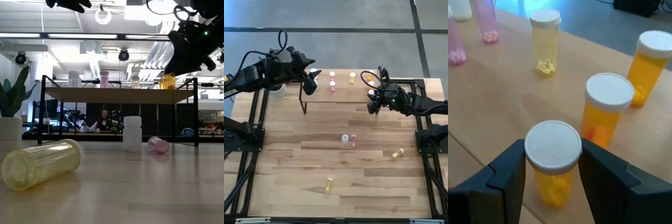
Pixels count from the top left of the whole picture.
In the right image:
Q1. Please estimate the fingertips' distance from the orange medicine bottle located at x=553, y=159. Tell me briefly.
A1. Roughly 2.4 cm.

